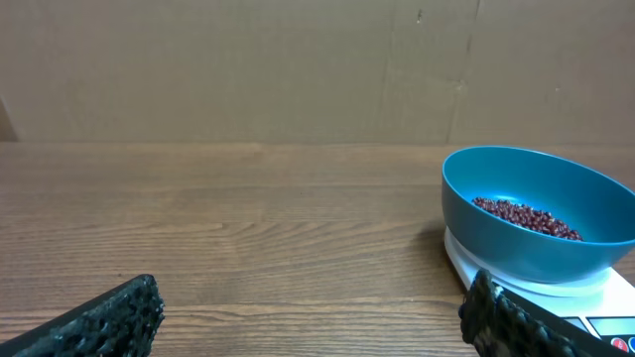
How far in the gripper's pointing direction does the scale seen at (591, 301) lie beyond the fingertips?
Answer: approx. 136 millimeters
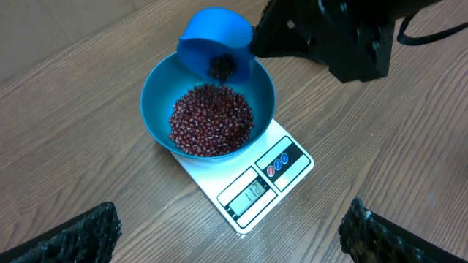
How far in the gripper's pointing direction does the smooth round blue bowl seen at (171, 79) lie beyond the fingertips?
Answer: approx. 269 millimeters
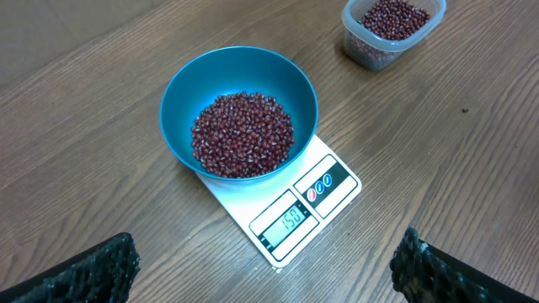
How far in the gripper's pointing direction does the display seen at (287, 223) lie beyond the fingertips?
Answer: approx. 183 millimeters
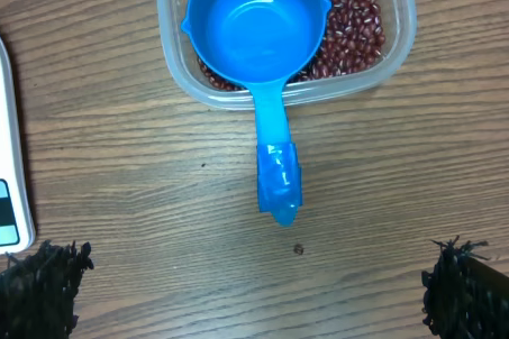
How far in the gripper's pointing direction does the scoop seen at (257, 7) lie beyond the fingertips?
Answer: approx. 210 millimeters
